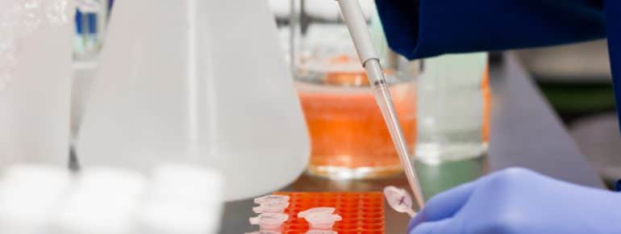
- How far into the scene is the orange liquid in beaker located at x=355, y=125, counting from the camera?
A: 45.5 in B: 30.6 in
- A
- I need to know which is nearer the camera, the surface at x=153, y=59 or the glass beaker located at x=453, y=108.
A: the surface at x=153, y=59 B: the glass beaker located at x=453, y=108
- A
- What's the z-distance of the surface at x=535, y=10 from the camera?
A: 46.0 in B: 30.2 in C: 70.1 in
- A
